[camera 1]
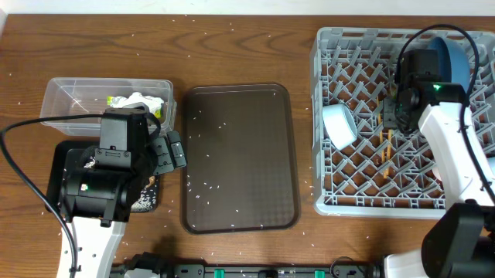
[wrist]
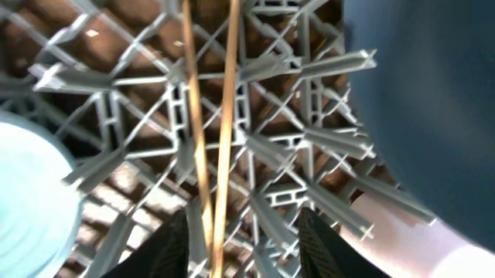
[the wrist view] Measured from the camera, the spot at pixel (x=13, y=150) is 12.0 centimetres away.
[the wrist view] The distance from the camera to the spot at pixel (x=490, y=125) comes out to 11.7 centimetres.
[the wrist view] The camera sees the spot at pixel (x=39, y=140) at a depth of 13.1 centimetres.
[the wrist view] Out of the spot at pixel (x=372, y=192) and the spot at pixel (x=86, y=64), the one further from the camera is the spot at pixel (x=372, y=192).
